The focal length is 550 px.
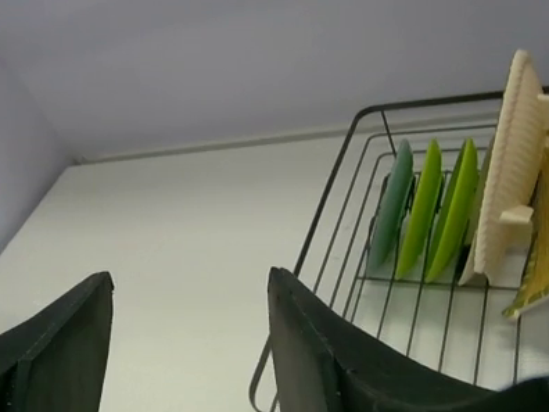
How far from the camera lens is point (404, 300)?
22.53 inches

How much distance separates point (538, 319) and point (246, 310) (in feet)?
0.96

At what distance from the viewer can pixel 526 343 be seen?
1.642ft

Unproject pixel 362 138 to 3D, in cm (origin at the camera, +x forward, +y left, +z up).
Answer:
(79.0, -12.1, 9.5)

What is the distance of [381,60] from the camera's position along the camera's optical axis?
78.0 cm

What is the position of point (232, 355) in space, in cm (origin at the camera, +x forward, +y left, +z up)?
(59.1, 4.6, -16.2)

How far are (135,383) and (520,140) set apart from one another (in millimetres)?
459

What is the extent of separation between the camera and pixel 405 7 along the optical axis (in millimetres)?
718

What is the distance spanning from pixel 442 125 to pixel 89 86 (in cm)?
61.8

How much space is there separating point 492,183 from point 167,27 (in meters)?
0.57

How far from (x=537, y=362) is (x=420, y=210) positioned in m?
0.16

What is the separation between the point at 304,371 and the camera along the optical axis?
3.68 inches

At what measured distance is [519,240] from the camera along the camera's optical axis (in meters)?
0.52

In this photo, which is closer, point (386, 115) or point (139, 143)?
point (386, 115)

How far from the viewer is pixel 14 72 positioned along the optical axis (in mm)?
1016

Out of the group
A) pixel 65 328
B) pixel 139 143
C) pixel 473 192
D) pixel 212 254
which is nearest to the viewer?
pixel 65 328

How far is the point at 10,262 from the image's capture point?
2.881 ft

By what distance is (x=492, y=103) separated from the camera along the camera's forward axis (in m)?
0.74

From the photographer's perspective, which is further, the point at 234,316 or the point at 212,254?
the point at 212,254

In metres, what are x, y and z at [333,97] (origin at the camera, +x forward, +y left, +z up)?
(0.846, -0.087, 0.163)

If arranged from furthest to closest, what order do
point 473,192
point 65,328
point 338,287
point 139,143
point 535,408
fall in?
point 139,143
point 338,287
point 473,192
point 65,328
point 535,408

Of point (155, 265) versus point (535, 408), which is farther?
point (155, 265)

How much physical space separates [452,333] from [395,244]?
3.78 inches
